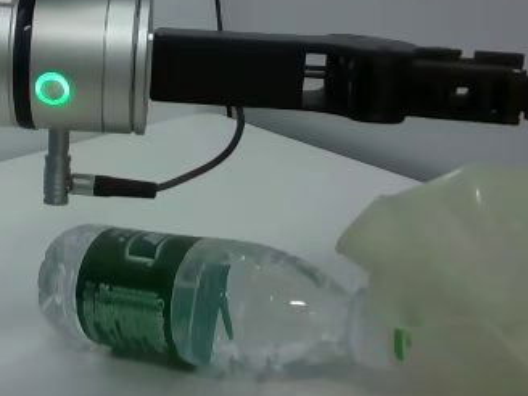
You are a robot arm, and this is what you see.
Input: How far should the jaws open to grab the bottle seen at 185,301?
A) 4.3 inches B) 2.3 inches
Output: B)
Input: For this image, determine the depth of the bottle seen at 185,301.
A) 46.3 inches B) 28.2 inches C) 17.2 inches D) 75.9 inches
Output: C)
